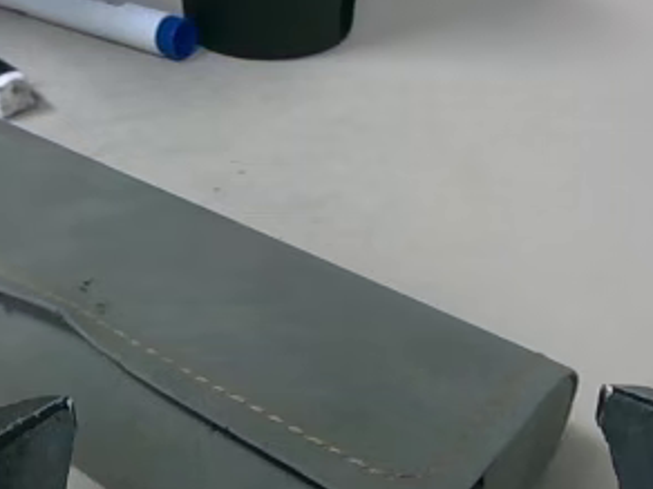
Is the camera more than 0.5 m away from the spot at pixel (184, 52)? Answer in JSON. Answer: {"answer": false}
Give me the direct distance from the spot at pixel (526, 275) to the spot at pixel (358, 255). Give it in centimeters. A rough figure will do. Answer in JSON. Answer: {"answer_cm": 4}
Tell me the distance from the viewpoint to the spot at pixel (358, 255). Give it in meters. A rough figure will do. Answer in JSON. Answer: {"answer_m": 0.21}
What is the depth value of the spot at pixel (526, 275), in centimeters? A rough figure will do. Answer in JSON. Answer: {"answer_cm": 21}
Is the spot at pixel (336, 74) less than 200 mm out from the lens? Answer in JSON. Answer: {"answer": false}
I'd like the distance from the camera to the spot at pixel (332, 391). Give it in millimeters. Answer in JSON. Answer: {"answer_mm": 132}
